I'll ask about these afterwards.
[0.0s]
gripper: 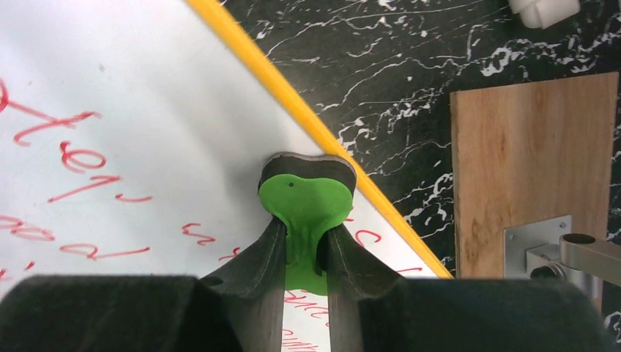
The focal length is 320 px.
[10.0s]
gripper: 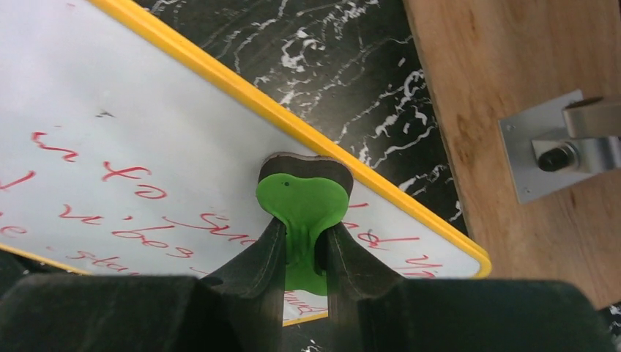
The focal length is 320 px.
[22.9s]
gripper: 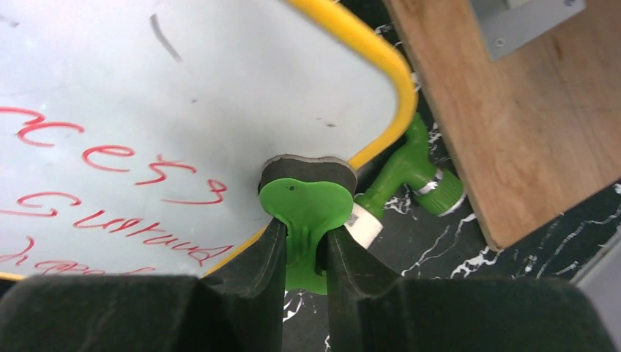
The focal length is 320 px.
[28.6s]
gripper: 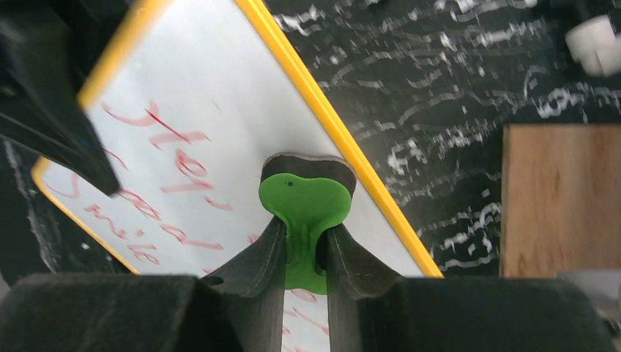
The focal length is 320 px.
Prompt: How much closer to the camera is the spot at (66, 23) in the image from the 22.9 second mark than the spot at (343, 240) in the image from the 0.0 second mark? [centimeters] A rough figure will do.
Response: 3 centimetres

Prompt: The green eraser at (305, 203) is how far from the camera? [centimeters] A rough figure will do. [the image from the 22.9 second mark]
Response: 12 centimetres

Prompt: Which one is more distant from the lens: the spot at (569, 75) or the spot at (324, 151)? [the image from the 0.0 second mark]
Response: the spot at (569, 75)

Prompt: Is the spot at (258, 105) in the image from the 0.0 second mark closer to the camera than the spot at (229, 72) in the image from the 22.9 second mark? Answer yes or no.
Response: no

